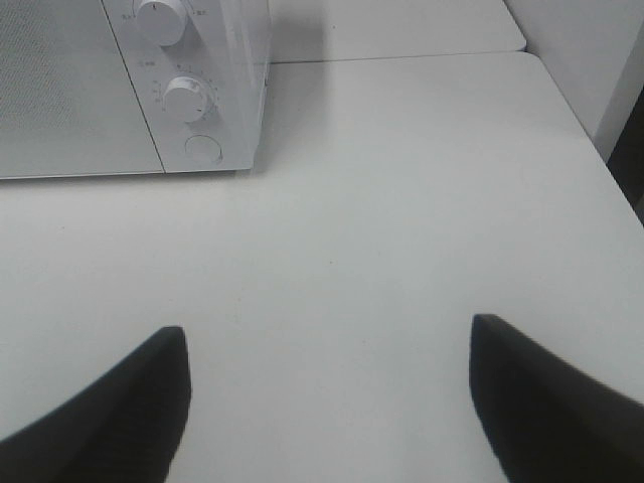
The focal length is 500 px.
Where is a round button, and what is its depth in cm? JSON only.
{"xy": [162, 19], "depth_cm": 39.3}
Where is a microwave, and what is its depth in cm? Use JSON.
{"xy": [117, 86], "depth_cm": 44.9}
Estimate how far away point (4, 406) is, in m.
0.372
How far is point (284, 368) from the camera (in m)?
0.386
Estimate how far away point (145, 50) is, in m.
0.425
